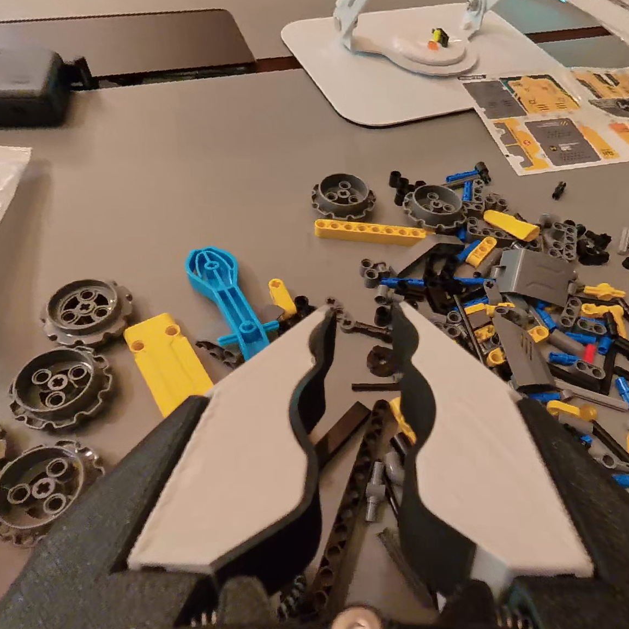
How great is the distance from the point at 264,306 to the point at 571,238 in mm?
192

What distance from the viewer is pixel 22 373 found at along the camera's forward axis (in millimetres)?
198

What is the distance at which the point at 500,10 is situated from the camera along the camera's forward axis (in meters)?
0.474

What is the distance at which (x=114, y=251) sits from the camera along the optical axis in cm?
26.1

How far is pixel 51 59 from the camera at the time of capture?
336 millimetres

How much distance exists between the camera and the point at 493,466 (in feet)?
0.241

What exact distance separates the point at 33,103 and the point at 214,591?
342 millimetres

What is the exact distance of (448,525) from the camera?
0.208 ft

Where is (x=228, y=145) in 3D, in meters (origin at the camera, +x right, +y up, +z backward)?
(-0.055, 0.111, -0.322)

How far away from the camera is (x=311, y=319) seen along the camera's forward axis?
0.126m

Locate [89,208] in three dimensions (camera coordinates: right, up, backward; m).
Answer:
(-0.128, 0.058, -0.281)

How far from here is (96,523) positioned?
0.070 meters

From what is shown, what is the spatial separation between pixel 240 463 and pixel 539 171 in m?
0.320

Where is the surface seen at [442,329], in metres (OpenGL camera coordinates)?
(0.067, -0.010, -0.220)

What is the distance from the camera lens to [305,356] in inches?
4.27
